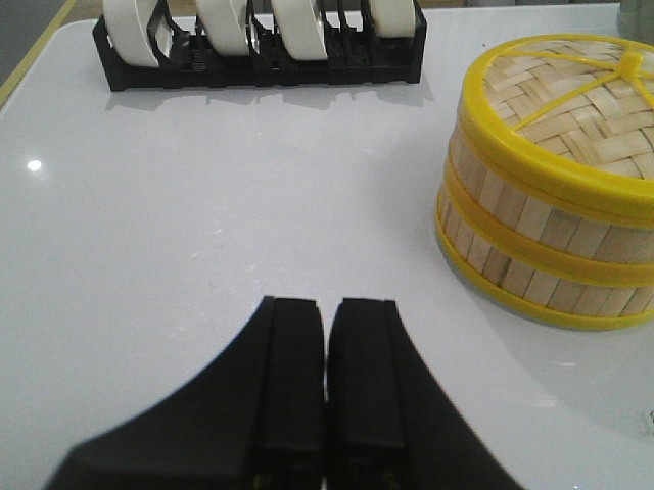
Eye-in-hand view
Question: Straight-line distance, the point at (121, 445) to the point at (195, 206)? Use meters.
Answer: roughly 0.448 m

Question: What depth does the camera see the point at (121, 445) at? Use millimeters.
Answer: About 65 mm from the camera.

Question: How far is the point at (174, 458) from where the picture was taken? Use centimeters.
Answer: About 6.3 cm.

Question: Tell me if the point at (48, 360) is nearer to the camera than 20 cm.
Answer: No

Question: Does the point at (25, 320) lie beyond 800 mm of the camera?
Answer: No

